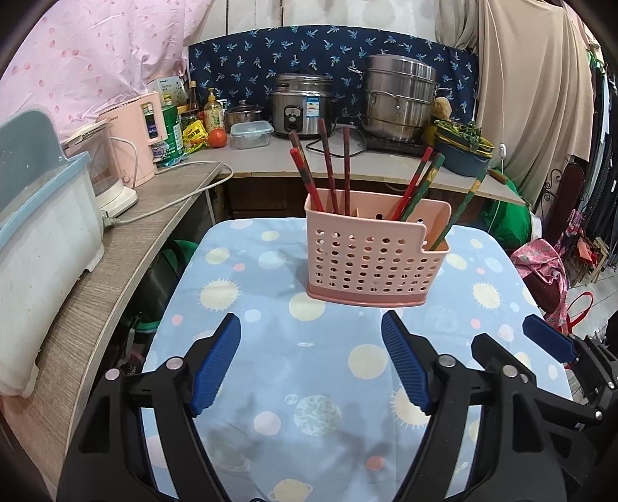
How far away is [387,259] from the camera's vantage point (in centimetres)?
27.6

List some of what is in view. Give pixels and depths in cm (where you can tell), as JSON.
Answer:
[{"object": "rice cooker", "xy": [301, 104], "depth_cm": 73.6}, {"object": "wooden counter", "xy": [116, 251], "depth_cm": 31.7}, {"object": "pink perforated utensil holder", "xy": [377, 259], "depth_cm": 27.7}, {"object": "white bin", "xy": [39, 239]}, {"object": "blue planet-print table", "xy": [270, 348], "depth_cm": 28.3}]

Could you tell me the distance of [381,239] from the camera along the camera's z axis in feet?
0.844

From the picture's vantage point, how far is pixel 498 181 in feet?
2.356

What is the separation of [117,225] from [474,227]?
1232mm

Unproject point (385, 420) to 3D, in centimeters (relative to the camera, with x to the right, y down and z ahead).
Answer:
(8.5, 19.2, 20.7)

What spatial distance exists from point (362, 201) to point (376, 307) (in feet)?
0.502

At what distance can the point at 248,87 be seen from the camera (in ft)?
3.081

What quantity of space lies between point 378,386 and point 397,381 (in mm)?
25

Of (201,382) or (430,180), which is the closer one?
(201,382)

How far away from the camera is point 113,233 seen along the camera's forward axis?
0.357 m

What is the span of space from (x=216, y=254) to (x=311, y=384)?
286mm

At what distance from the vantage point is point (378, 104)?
2.233 feet

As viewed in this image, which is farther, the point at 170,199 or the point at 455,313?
the point at 170,199

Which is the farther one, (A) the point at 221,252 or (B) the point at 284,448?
(A) the point at 221,252

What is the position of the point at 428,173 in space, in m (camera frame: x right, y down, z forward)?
(0.148, -0.096, 0.259)

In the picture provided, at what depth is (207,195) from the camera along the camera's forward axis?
63.5cm

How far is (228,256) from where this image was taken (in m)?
0.412
